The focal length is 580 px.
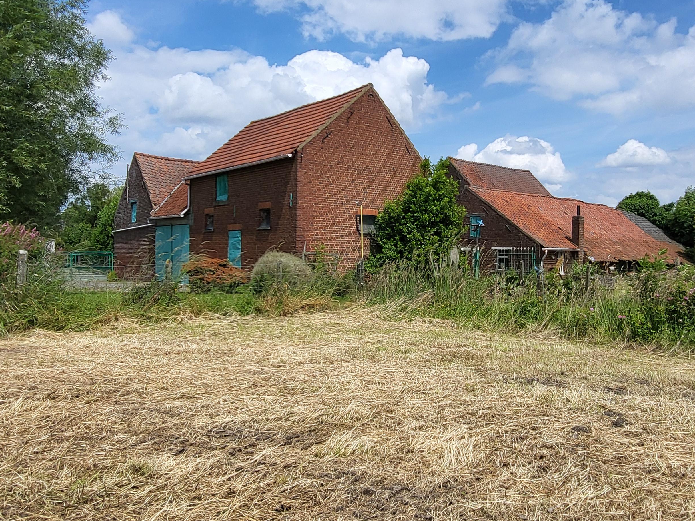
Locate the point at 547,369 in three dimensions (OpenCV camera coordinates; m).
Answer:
(2.27, 1.24, 6.42)

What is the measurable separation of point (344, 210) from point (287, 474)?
1650 cm

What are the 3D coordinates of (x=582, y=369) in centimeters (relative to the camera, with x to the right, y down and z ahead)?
(268, 124, 642)

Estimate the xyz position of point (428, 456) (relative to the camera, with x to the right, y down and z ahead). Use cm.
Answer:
(53, 126, 369)

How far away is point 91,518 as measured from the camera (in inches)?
116

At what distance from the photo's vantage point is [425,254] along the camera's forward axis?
567 inches

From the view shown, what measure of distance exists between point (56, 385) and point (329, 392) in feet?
8.80

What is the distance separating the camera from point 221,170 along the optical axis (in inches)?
849

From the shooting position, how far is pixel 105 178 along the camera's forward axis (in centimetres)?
2157

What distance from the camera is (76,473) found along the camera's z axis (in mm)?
3528

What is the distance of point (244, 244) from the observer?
20.8 m

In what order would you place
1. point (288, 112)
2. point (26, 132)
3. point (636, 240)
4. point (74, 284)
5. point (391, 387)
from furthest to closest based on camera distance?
point (636, 240) > point (288, 112) > point (26, 132) > point (74, 284) > point (391, 387)

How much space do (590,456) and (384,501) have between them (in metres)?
1.47

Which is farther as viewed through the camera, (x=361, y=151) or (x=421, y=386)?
(x=361, y=151)

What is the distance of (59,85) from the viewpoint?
57.4ft

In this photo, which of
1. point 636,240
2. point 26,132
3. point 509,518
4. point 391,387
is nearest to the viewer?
point 509,518

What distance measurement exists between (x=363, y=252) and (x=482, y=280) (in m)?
9.42

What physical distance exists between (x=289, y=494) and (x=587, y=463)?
1839 millimetres

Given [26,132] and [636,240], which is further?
[636,240]

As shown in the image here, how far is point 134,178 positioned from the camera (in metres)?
31.2

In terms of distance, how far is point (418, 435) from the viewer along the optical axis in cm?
412

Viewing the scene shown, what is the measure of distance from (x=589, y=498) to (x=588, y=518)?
0.24 meters

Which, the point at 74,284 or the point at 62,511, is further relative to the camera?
the point at 74,284
